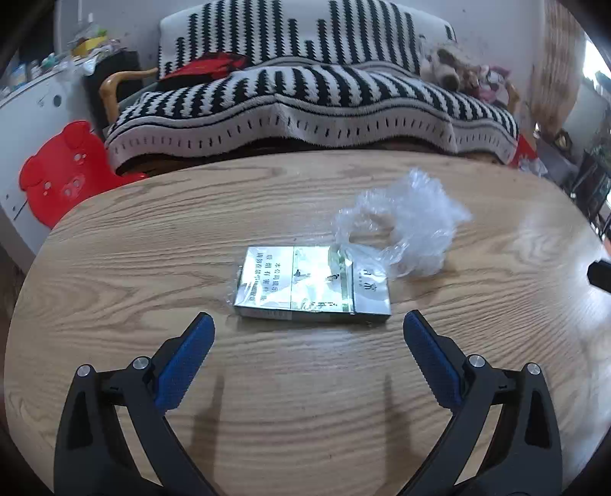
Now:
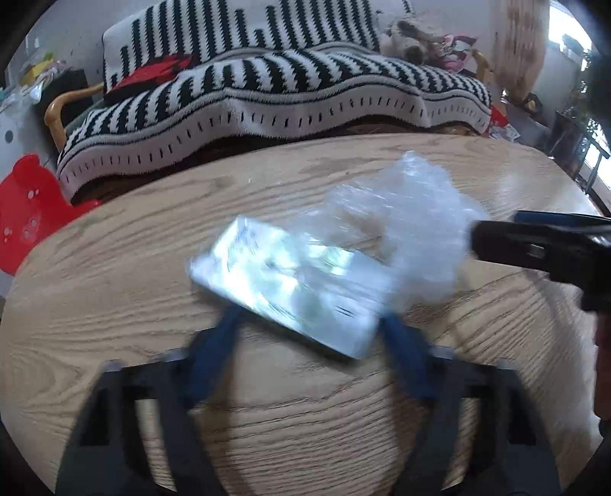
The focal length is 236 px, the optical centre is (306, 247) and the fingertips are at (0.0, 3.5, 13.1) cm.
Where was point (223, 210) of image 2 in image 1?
[278, 190]
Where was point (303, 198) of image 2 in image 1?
[337, 190]
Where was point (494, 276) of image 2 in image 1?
[477, 265]
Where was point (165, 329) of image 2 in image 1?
[225, 261]
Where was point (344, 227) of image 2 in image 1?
[366, 221]
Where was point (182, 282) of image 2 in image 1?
[242, 233]
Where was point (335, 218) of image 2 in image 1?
[359, 214]
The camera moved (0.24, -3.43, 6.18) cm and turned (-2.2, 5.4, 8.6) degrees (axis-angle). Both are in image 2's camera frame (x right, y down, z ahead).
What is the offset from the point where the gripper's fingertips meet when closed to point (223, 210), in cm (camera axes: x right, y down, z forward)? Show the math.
Match in image 1: (278, 190)
Lens distortion: small
Corrected for the turn = (278, 190) rotated by (2.2, -5.4, -8.6) degrees = (246, 186)
Disparity in y = 186 - 210 = -24 px
Pixels from centre = 186 - 247 = -61 px
Depth = (focal length · move down - pixels from centre · move ahead) / disparity = (236 · (-3.43) - (-61) · 6.18) / (-24) = (-809.48 - (-376.98)) / (-24) = -432.5 / (-24) = 18.0 cm
Right of the camera ≈ -6.7 cm
Down from the camera ≈ -2.9 cm
Offset = (right, down, depth) - fingertips = (-6.7, -2.9, 18.0) - (0.0, 3.5, 13.1) = (-6.7, -6.4, 4.9) cm
Is that point where the fingertips would close? no
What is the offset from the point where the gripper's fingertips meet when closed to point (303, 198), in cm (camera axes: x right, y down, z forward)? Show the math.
Match in image 1: (337, 190)
Lens distortion: small
Corrected for the turn = (337, 190) rotated by (2.2, -5.4, -8.6) degrees = (305, 178)
Disparity in y = 178 - 198 = -20 px
Pixels from centre = 178 - 247 = -69 px
Depth = (focal length · move down - pixels from centre · move ahead) / disparity = (236 · (-3.43) - (-69) · 6.18) / (-20) = (-809.48 - (-426.42)) / (-20) = -383.06 / (-20) = 19.2 cm
Right of the camera = (x - centre x) · depth / focal length = (303 - 306) · 19.2 / 236 = -0.2 cm
Down from the camera = (y - centre y) · depth / focal length = (198 - 247) · 19.2 / 236 = -4.0 cm
Offset = (right, down, depth) - fingertips = (-0.2, -4.0, 19.2) - (0.0, 3.5, 13.1) = (-0.2, -7.5, 6.1) cm
Is that point where the fingertips would close? no
